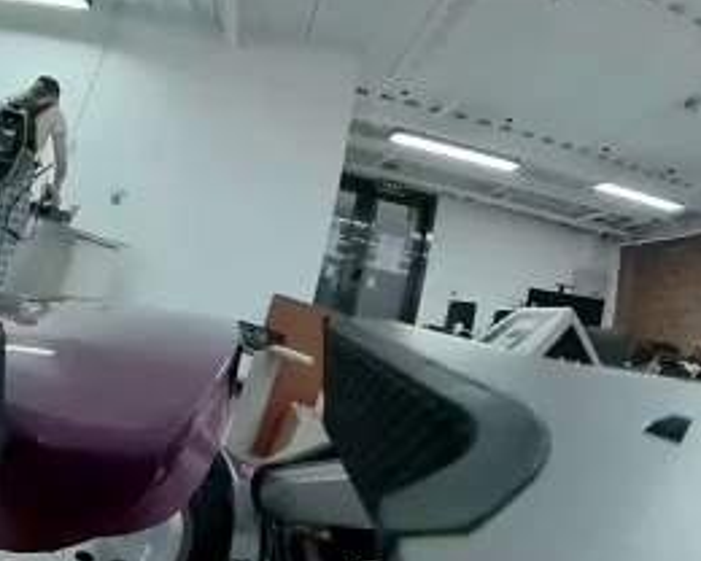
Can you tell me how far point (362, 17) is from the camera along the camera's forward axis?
2.43 meters

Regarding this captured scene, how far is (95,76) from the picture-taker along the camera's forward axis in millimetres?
2294

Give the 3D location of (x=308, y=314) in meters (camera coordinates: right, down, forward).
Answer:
(-0.251, 0.210, 2.692)

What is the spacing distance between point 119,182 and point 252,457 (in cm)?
196.5

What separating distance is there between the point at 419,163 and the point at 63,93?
3884mm

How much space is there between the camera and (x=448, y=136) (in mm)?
3931

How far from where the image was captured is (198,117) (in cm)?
252.8

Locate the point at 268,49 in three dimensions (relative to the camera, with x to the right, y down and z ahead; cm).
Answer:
(-49.9, -164.5, 264.3)

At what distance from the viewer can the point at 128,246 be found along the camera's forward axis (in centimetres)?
229.1

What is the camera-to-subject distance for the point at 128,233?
2451mm

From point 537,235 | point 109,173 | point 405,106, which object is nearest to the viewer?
point 109,173

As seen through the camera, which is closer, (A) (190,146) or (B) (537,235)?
(A) (190,146)

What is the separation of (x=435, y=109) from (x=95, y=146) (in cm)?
299.9

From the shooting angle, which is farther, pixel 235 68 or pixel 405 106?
pixel 405 106

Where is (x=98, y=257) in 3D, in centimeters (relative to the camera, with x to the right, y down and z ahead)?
(-138.9, -5.2, 206.3)

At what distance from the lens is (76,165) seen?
2.31 m

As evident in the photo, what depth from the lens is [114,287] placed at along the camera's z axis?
2450 mm

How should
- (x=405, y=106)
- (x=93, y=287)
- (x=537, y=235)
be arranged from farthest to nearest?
(x=537, y=235)
(x=405, y=106)
(x=93, y=287)

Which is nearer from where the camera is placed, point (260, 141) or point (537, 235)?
point (260, 141)

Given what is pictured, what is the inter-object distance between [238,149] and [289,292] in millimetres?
1016

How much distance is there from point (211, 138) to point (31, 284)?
1.62 m

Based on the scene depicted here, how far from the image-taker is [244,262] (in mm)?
2678

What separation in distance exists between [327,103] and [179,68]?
112.3cm
